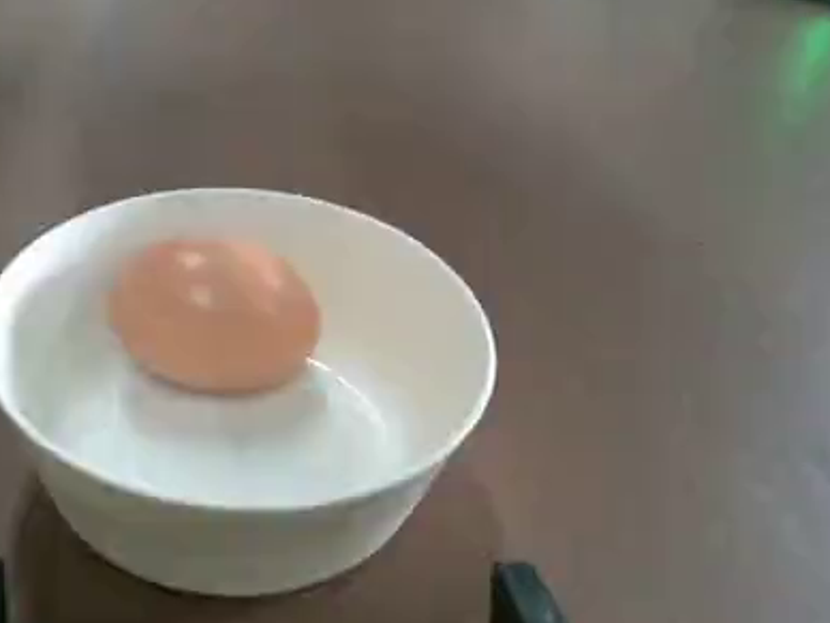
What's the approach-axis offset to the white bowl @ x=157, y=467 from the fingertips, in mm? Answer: 47 millimetres
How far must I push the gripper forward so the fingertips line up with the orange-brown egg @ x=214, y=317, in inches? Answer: 2 inches
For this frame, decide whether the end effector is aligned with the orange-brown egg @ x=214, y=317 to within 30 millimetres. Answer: nope
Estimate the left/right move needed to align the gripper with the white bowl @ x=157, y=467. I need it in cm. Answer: left 3 centimetres
